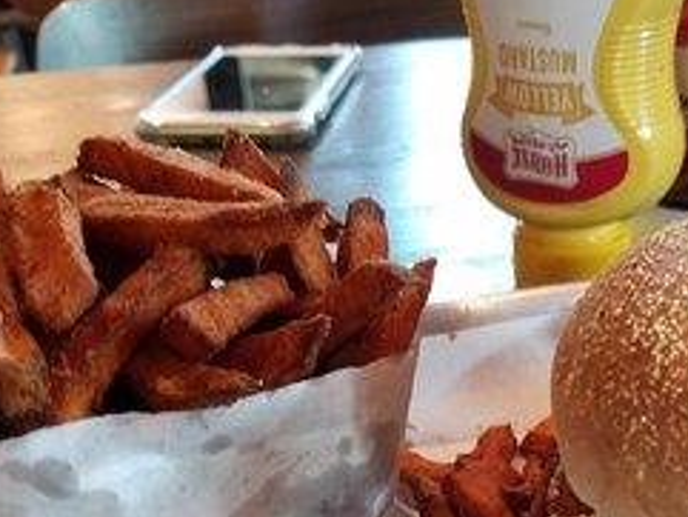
**Question:** Calculate the distance from the point at (189, 395) to the sweet potato fry near (195, 224). (Unit: centimeters) Tell me briefly.
**Answer:** About 3.6 cm.

**Question:** Need depth of the point at (649, 312) from the camera. (Unit: centimeters) Tell me briefly.
**Answer:** Estimated at 34.1 cm.

**Question:** Distance of the point at (72, 447) relative to the point at (498, 395) (centimeters)? Tell me briefly.
**Answer:** Straight line: 17.2 cm.

